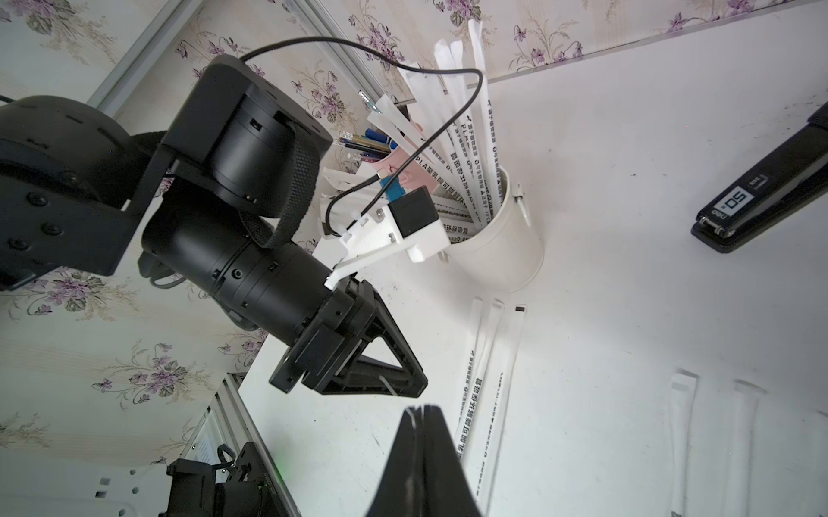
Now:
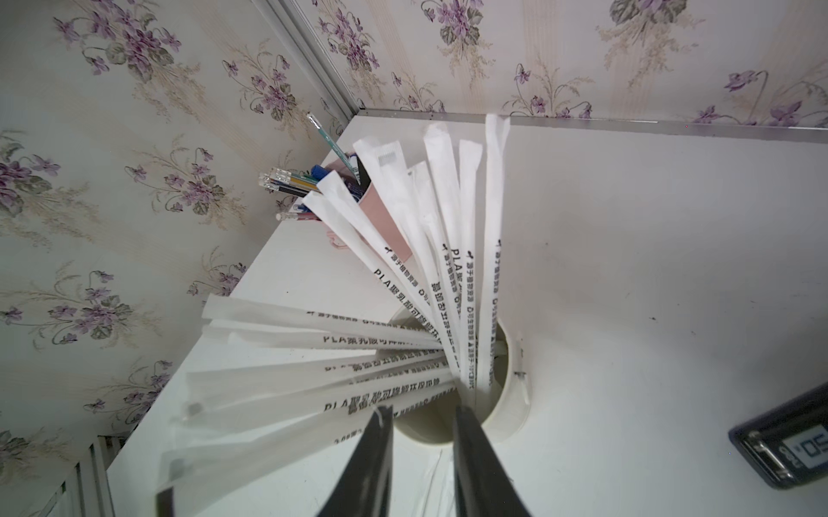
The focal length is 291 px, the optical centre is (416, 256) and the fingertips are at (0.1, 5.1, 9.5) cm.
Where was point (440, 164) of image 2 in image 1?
[446, 67]
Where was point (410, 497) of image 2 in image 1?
[456, 326]
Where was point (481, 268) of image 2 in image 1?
[480, 123]
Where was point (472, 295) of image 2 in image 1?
[476, 149]
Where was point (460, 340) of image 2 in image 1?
[475, 191]
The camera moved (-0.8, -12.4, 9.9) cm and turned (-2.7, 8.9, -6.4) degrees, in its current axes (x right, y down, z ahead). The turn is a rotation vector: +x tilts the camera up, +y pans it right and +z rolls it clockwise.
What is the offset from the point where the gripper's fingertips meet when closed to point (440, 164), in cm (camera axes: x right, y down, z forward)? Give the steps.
In image 1: (446, 67)
Lens distortion: small, but non-square pixels can throw off triangulation
Estimated depth: about 15.5 cm
Right of the camera: about 1.3 cm
Down from the camera: about -4.6 cm
Offset = (right, down, depth) - fingertips = (1.3, -4.6, 15.5) - (0.1, 5.1, 9.5) = (1.2, -9.7, 6.0) cm
Would the fingertips close on that exact spot? no
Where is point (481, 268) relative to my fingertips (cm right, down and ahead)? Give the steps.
In image 1: (480, 123)
Lens distortion: small, but non-square pixels can throw off triangulation
Estimated depth: about 18.0 cm
Right of the camera = (x - centre x) * depth / focal length = (481 - 416) * 18.0 / 291 = 4.0 cm
Down from the camera = (y - centre y) * depth / focal length = (268 - 256) * 18.0 / 291 = 0.7 cm
Offset = (right, down, depth) - fingertips = (4.0, 0.7, 18.0) - (0.1, 5.1, 9.5) = (3.9, -4.4, 8.5) cm
Would the fingertips close on that exact spot? no
